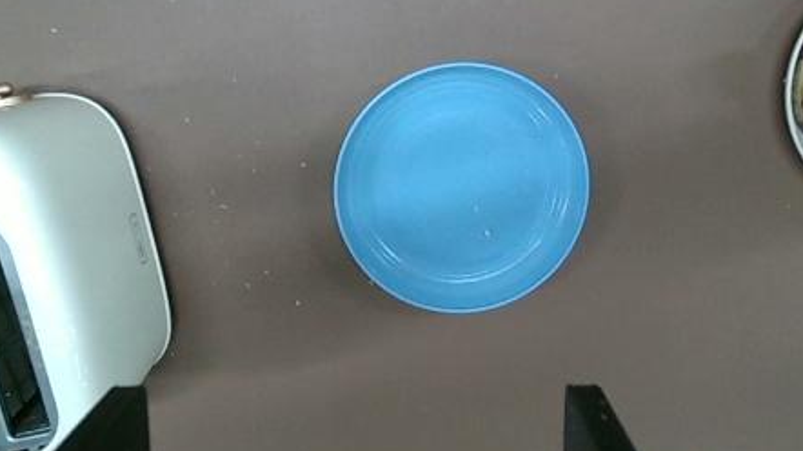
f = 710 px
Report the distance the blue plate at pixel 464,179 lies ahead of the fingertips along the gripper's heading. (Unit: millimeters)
396 mm
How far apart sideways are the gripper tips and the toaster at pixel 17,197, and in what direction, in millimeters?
Left 208 mm
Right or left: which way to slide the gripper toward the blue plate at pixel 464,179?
Right
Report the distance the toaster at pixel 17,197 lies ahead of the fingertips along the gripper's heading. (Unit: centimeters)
23.1 cm
